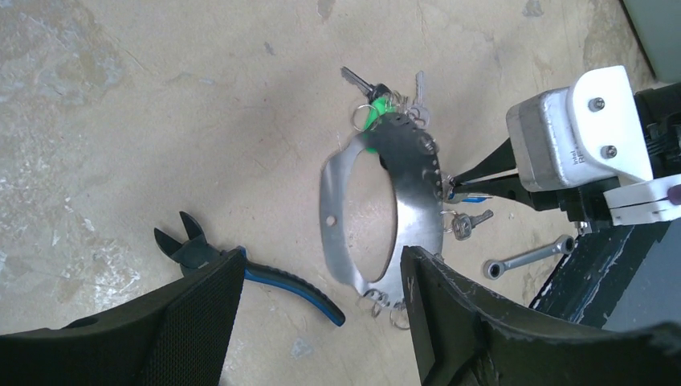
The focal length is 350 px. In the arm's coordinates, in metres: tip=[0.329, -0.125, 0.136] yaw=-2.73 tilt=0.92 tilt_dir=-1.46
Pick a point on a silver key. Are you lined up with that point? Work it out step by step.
Silver key: at (464, 223)
Where the gripper would land if it went straight down: (273, 230)
Offset right in the picture ~ 0.188 m
Offset up in the picture ~ 0.002 m
Picture right, in the arm's axes = (cos(yaw), sin(yaw)) = (cos(-2.73), sin(-2.73)) = (-0.916, -0.400)
Picture up, in the arm's axes = (-sin(yaw), cos(yaw)) = (0.400, -0.916)
Move = offset right * picture right + offset up * picture up = 0.188 * (-0.916, -0.400) + 0.002 * (0.400, -0.916) = (-0.171, -0.077) m
New position = tip + move = (0.329, -0.125) + (-0.171, -0.077) = (0.158, -0.202) m
Distance to move = sqrt((-0.171)**2 + (-0.077)**2) = 0.188 m
Lined up (within 0.02 m)? 0.188 >= 0.02, so no
